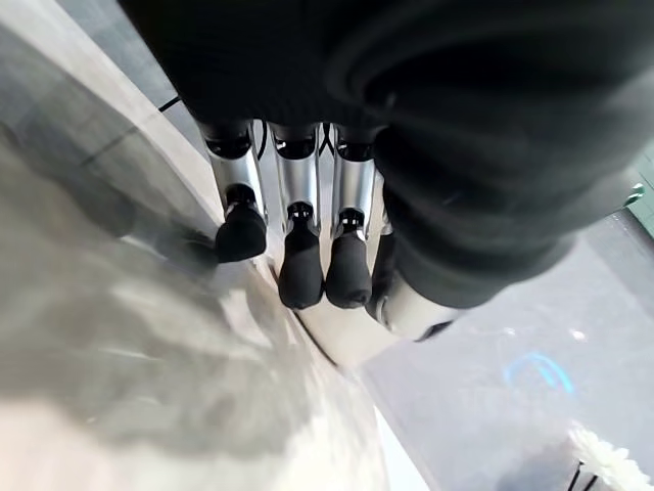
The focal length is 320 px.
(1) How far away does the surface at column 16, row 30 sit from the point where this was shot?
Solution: 105 mm
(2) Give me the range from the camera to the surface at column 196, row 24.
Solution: 63 mm
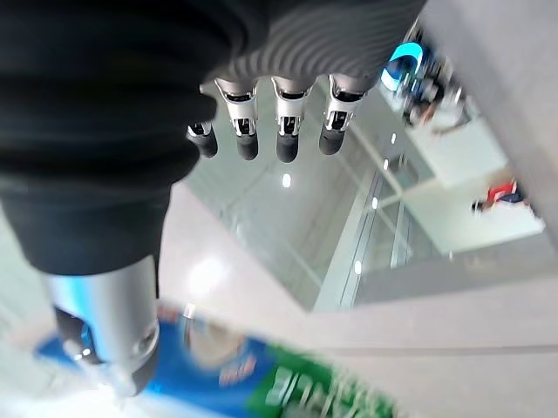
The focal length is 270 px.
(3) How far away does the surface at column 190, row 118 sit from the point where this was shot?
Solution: 67 mm
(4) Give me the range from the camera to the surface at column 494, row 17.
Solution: 350 mm
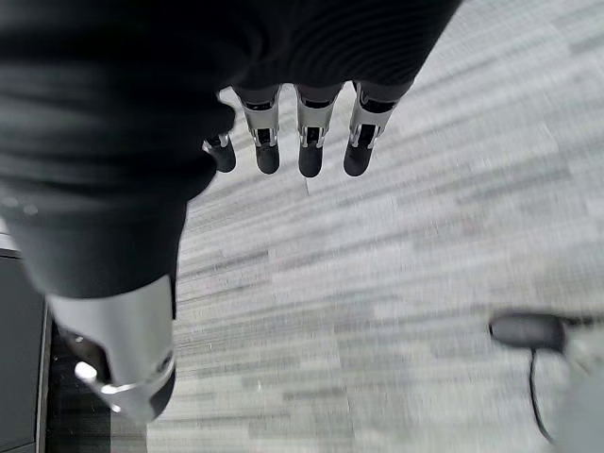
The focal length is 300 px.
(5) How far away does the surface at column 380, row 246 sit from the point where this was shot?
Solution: 616 mm
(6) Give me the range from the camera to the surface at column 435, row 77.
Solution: 633 mm
